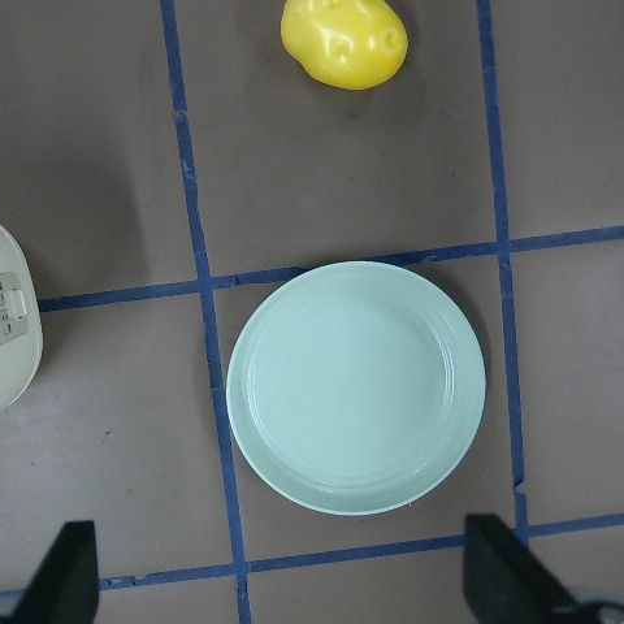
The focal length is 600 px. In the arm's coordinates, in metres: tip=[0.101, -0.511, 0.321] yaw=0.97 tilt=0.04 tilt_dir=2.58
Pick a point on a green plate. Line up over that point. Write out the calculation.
Green plate: at (356, 382)
Where the gripper would land: (249, 364)
Error right in the image ≈ 0.085 m
Error up in the image ≈ -0.018 m
Image right, in the arm's axes = (cos(yaw), sin(yaw)) = (cos(0.97), sin(0.97)) = (0.565, 0.825)
Image up, in the arm's axes = (-sin(yaw), cos(yaw)) = (-0.825, 0.565)
Move = error right × image right + error up × image up = 0.085 × (0.565, 0.825) + (-0.018) × (-0.825, 0.565) = (0.063, 0.060) m
Goal = tip + move = (0.101, -0.511) + (0.063, 0.060) = (0.164, -0.451) m
Distance to move = √(0.063² + 0.060²) = 0.087 m
Already lined up (within 0.02 m)? 0.087 ≥ 0.02, so no
